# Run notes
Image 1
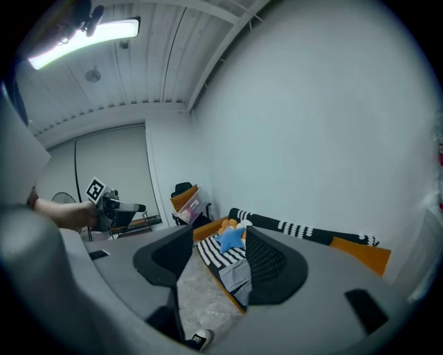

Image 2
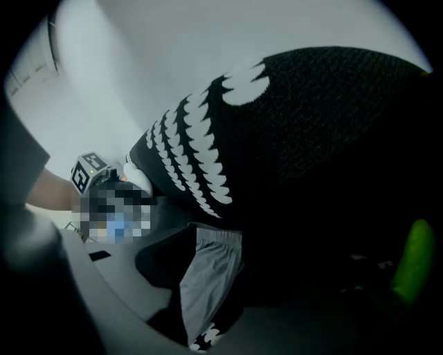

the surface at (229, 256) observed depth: 180 millimetres
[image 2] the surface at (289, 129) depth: 67 millimetres
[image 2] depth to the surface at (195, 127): 118 millimetres
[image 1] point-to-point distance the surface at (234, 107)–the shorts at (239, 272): 1737 millimetres
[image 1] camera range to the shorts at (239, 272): 687 millimetres
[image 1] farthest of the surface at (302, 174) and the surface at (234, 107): The surface at (234, 107)
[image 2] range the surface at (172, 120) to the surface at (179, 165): 81 millimetres
